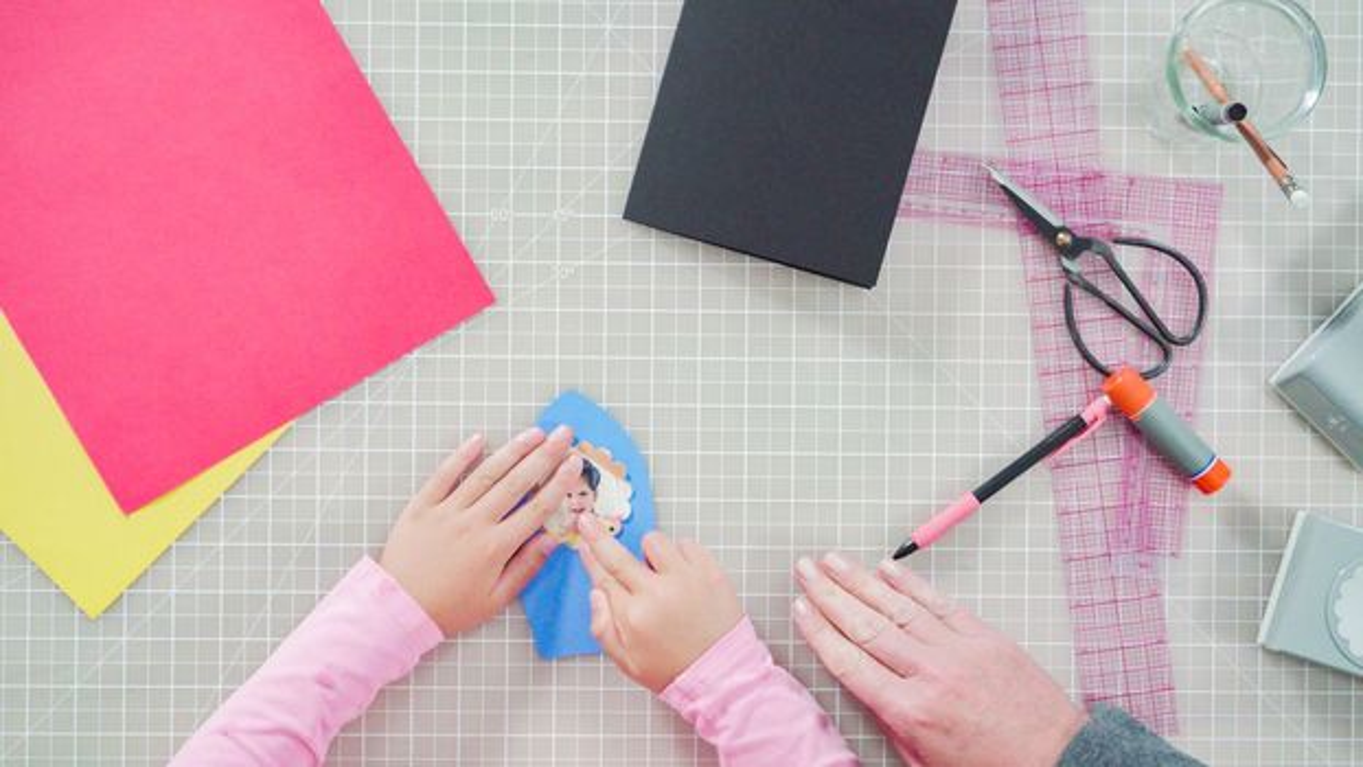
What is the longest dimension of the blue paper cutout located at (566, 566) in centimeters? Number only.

14.0

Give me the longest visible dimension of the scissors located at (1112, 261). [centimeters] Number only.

15.1

